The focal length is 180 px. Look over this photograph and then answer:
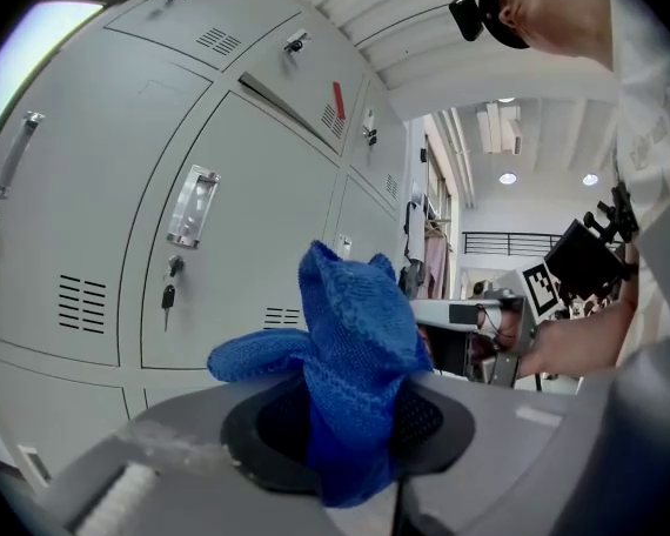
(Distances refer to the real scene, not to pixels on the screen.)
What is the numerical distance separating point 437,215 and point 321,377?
15.063 ft

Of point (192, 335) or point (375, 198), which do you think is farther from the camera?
point (375, 198)

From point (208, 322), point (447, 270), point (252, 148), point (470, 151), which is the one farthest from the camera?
point (470, 151)

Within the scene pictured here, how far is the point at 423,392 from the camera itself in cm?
6.4

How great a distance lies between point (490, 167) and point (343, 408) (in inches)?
240.69

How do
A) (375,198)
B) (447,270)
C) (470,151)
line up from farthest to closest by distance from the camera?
(470,151) → (447,270) → (375,198)

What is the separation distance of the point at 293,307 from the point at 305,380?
0.242 metres

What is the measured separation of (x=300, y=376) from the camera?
0.269 feet

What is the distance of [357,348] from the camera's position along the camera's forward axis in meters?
0.074

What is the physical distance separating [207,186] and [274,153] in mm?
127

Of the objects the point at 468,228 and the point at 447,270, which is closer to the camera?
the point at 447,270

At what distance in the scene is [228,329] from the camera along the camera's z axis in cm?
23.5

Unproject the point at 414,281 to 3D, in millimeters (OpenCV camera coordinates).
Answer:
(544, 92, 1153)

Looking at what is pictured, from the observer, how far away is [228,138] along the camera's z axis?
8.23 inches

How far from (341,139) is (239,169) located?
267mm

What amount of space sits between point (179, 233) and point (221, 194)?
7.8 centimetres

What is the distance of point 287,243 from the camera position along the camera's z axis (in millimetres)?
300

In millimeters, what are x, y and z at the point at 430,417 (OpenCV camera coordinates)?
(39, 61, 54)

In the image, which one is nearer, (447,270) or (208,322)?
(208,322)

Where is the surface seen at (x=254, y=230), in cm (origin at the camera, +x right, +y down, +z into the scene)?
(-12.3, -5.7, 25.6)

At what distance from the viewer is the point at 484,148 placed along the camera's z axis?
3146 millimetres

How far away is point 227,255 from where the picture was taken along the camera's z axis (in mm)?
231

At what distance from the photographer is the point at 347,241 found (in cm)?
40.9
